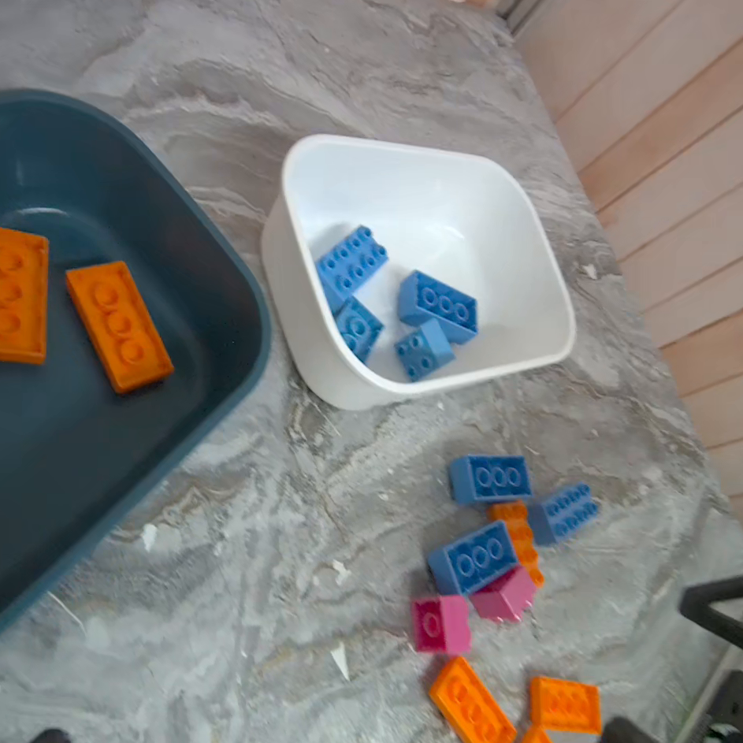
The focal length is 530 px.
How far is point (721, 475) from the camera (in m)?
0.689
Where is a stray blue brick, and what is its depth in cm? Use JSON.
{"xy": [483, 477], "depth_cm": 39.5}
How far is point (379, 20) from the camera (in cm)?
51.3
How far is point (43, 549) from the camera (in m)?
0.247
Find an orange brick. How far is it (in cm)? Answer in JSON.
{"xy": [105, 293], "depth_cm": 28.8}
